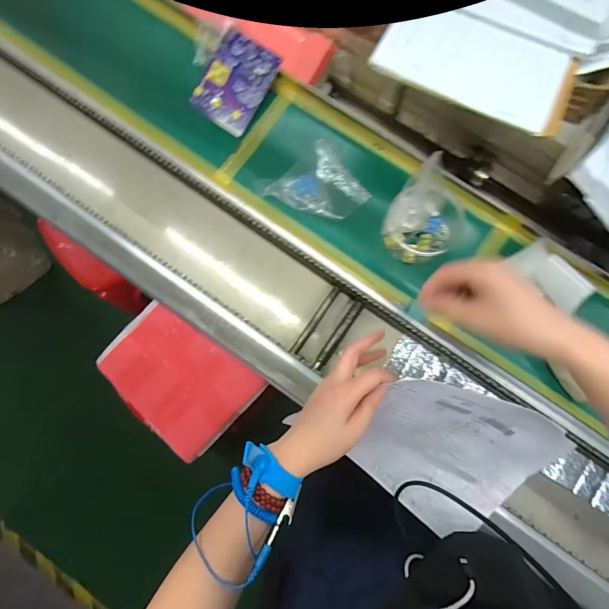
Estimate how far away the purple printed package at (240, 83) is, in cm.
53.7
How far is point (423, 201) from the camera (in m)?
0.418
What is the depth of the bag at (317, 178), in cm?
51.0
